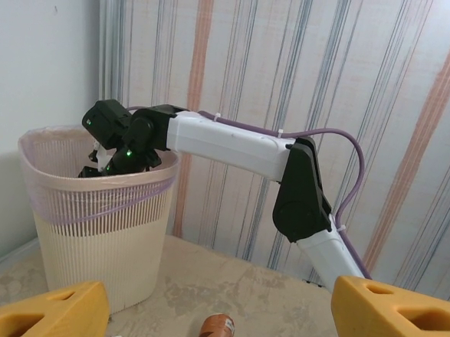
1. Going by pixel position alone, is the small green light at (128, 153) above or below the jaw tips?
above
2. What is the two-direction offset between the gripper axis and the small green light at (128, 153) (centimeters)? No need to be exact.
left by 14 / down by 9
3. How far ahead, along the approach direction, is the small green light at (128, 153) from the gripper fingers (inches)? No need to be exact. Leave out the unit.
15
